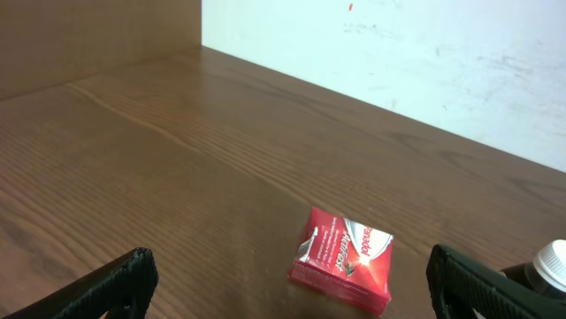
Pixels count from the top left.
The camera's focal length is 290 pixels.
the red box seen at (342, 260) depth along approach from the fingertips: 11.4 centimetres.
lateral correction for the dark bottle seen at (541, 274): Right.
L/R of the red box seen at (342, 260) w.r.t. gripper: Right.
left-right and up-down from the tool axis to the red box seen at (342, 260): Right by 5.0 centimetres and down by 11.5 centimetres.
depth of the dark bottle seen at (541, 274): 19.2 centimetres.
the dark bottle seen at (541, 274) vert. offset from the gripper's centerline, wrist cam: Down by 8.2 centimetres.
